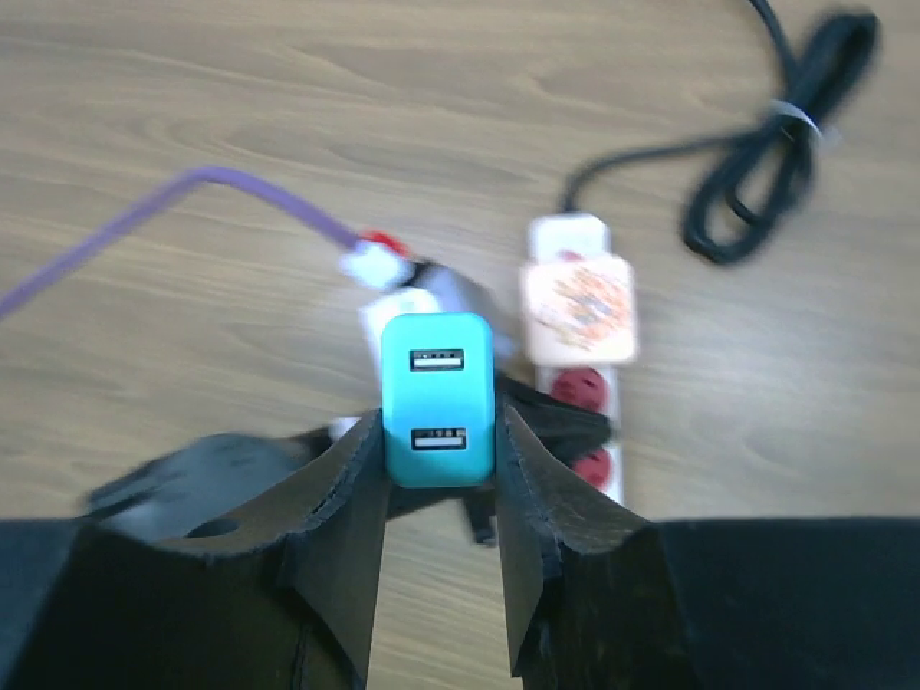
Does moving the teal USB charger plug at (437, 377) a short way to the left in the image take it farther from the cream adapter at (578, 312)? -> Yes
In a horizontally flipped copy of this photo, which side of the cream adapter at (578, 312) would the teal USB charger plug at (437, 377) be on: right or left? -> Right
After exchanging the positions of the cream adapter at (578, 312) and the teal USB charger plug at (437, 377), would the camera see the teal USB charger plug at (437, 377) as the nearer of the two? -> No
